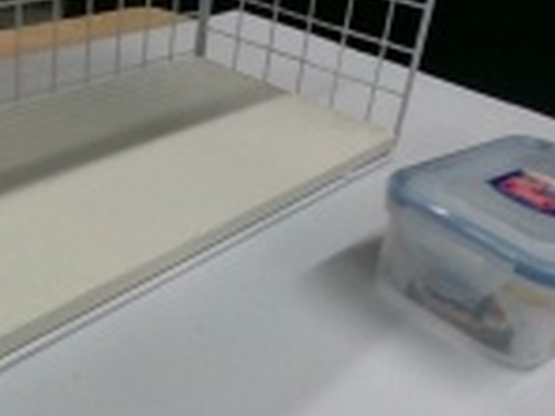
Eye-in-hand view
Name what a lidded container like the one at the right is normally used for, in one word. Storage
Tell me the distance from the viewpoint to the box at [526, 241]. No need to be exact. The camera is separated from the box at [526, 241] by 307 mm.
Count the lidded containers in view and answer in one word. One
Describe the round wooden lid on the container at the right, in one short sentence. The lid isn't round or wooden; it's a clear, squarish lid with a blue rim.
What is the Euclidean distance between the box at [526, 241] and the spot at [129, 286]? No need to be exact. The direct distance between the box at [526, 241] and the spot at [129, 286] works out to 152 mm.
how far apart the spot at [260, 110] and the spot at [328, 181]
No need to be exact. The spot at [260, 110] and the spot at [328, 181] sit about 76 mm from each other.
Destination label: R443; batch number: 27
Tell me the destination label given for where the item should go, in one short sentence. The destination label is R443.
